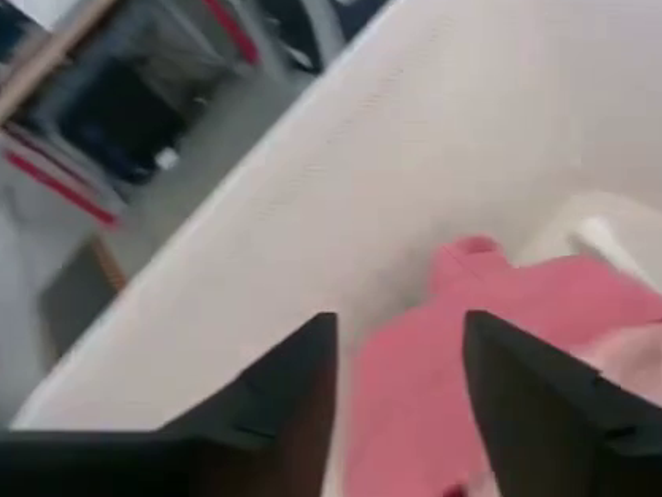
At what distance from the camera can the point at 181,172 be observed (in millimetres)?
2730

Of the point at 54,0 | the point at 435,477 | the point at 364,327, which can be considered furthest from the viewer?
the point at 54,0

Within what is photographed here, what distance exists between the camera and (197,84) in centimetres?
307.3

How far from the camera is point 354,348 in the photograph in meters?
0.324

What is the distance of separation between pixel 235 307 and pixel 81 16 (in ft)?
8.438

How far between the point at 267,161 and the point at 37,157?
2868 millimetres

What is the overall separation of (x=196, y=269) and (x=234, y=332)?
0.045 metres

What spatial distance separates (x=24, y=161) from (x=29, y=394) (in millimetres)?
1134

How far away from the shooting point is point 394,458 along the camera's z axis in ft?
0.768

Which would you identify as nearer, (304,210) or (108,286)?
(304,210)

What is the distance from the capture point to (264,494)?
5.7cm

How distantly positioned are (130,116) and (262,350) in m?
2.747

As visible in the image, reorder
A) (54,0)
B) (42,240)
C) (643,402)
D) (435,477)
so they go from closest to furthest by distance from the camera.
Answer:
(643,402) < (435,477) < (54,0) < (42,240)

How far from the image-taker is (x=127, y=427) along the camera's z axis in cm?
27.4

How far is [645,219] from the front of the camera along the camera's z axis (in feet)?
1.028

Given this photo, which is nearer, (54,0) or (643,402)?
(643,402)

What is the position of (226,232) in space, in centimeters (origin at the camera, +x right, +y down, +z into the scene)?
(-5.3, -0.8, 26.1)

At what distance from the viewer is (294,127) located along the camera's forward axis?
254 millimetres

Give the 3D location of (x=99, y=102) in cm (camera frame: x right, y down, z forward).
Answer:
(-118.2, -74.5, 264.9)

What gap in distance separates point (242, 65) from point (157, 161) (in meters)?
0.743

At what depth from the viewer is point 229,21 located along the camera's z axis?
2.884 metres

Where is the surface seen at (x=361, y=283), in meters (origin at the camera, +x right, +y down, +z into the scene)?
(0.018, 0.021, 0.309)

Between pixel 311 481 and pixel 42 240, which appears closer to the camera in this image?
pixel 311 481
